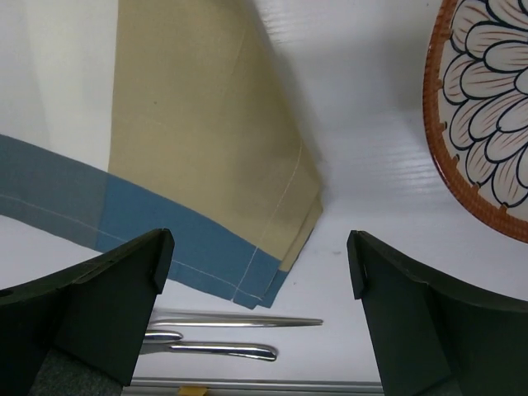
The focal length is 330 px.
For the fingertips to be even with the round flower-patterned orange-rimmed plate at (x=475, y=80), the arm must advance 7.1cm.
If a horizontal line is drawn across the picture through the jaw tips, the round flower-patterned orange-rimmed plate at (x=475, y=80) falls above it.
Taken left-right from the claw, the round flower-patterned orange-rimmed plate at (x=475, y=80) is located 11.1cm to the right.
